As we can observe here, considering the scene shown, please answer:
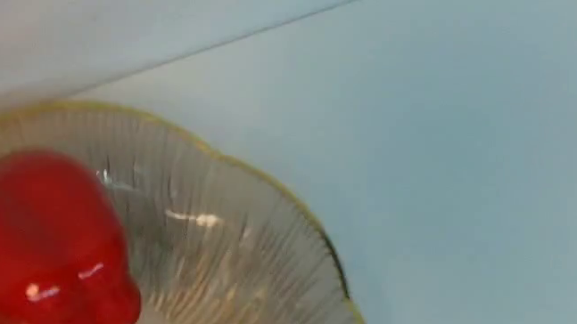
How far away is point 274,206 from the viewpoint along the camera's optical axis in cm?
37.8

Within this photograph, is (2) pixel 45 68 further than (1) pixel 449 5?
No

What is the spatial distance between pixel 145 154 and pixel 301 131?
11.1cm

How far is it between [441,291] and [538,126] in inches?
5.75

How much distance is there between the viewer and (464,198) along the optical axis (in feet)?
1.533

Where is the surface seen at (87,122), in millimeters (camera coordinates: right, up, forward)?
(-88, 17, 372)

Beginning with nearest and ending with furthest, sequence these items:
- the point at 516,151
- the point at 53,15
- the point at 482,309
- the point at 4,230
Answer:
1. the point at 4,230
2. the point at 53,15
3. the point at 482,309
4. the point at 516,151

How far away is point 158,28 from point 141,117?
5.4cm

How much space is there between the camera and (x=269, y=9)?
458 mm

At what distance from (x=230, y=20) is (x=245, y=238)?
0.128 m

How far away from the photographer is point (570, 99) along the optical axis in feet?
1.749

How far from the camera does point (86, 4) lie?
36.3 centimetres

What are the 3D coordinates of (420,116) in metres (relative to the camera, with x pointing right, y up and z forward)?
(0.080, 0.028, 0.488)

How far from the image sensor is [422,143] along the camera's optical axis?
478 millimetres

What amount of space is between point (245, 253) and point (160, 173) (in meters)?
0.054

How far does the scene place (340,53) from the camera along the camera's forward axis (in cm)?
49.3

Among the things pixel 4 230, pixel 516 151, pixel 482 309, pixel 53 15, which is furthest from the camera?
pixel 516 151

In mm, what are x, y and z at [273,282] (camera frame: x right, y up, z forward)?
(-7, -58, 383)

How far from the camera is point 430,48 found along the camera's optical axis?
0.518 metres

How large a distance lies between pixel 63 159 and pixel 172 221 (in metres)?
0.061

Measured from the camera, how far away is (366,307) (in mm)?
415

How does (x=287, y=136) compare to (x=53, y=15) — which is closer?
(x=53, y=15)

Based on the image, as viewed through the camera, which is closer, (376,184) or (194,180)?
(194,180)
